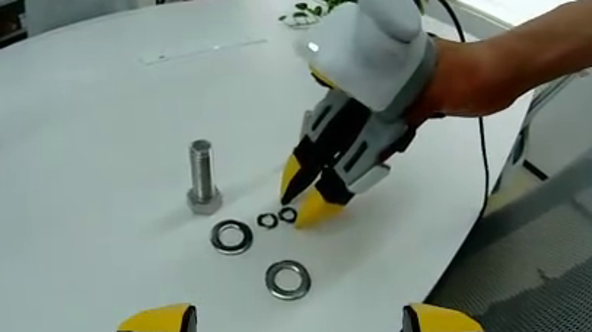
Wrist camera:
Edge to edge, how wide is the small washer at (286, 294)? I need it in millimetres.
Approx. 36 mm
The small washer at (286, 294) or the small grey steel bolt: which one is farther away from the camera?
The small grey steel bolt
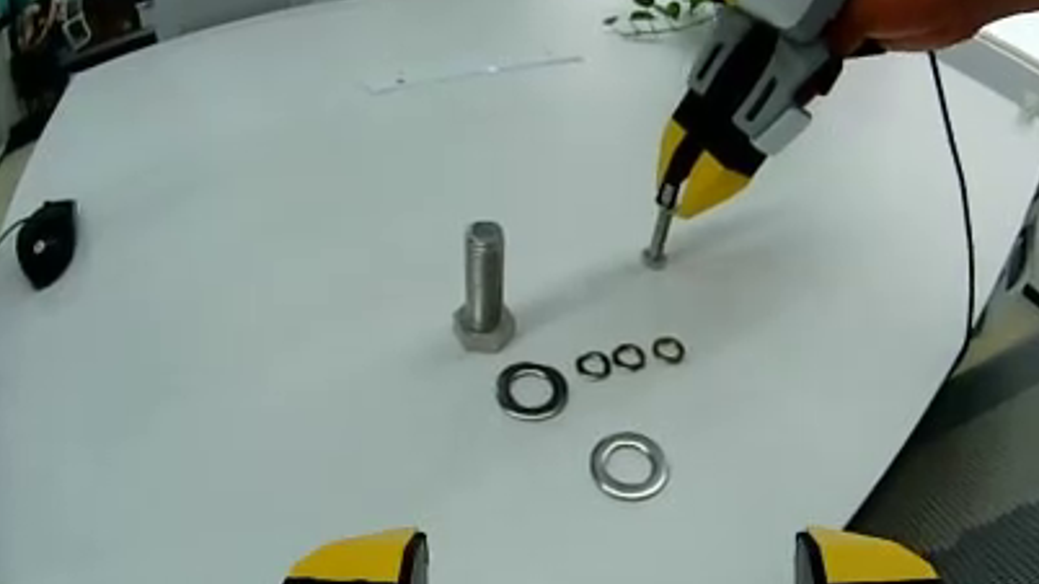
The small grey steel bolt at (484, 324) or the small washer at (629, 492): which one is farther away from the camera?
The small grey steel bolt
